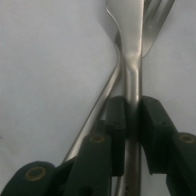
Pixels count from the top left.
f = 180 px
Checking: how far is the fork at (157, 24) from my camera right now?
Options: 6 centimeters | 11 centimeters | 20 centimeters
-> 11 centimeters
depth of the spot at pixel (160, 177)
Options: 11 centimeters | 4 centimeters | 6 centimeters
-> 11 centimeters
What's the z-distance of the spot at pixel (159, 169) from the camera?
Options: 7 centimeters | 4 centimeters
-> 7 centimeters
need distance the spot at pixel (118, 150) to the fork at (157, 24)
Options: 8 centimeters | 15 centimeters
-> 8 centimeters
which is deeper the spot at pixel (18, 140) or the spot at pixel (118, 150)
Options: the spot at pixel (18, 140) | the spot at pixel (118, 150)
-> the spot at pixel (18, 140)
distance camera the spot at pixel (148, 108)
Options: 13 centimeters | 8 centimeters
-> 8 centimeters
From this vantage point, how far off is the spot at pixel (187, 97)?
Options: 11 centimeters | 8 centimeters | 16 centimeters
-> 11 centimeters
